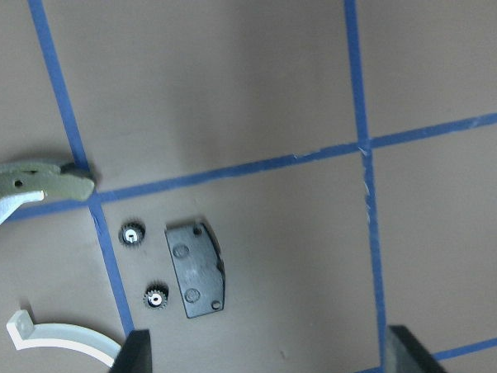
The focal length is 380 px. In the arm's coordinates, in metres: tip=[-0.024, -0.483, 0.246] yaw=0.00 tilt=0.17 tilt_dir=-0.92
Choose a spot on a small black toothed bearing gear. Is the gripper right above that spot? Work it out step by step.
Small black toothed bearing gear: at (132, 231)
Going straight down, the gripper lands at: (223, 200)
Offset right in the picture ≈ -0.090 m
Offset up in the picture ≈ -0.024 m
Picture right, in the arm's axes = (cos(yaw), sin(yaw)) = (cos(0.00), sin(0.00)) = (1.000, 0.000)
Picture up, in the arm's axes = (-sin(yaw), cos(yaw)) = (0.000, 1.000)
Move = offset right * picture right + offset up * picture up = -0.090 * (1.000, 0.000) + (-0.024) * (0.000, 1.000) = (-0.090, -0.024) m
Goal = tip + move = (-0.024, -0.483) + (-0.090, -0.024) = (-0.114, -0.507) m
Distance to move = sqrt((-0.090)^2 + (-0.024)^2) = 0.093 m
Lined up (within 0.02 m)? 0.093 >= 0.02, so no
